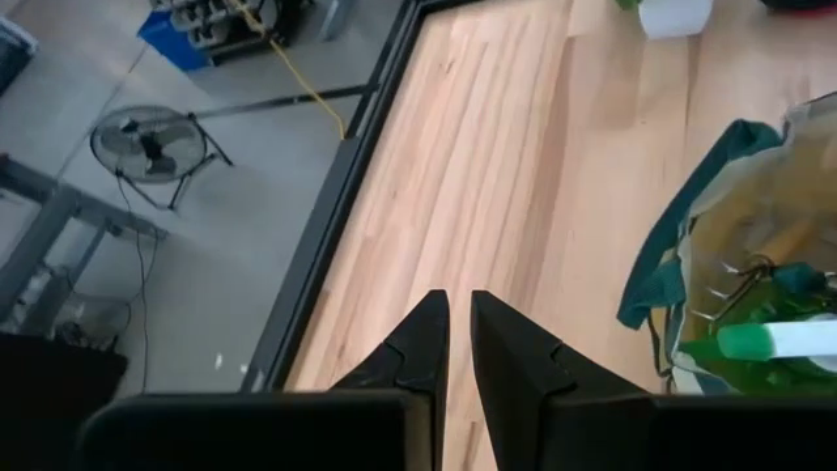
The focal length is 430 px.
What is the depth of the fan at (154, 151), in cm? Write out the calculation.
Physical size ≈ 47.1 cm
Edges: (123, 178), (194, 118)
Size in pixels = √((194 - 123)² + (178 - 118)²) = 93 px
Depth = focal length · physical size / size in pixels = 430 · 47.1 / 93 = 217.8 cm
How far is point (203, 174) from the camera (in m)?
2.452
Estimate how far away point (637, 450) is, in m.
0.037
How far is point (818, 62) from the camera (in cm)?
38.8
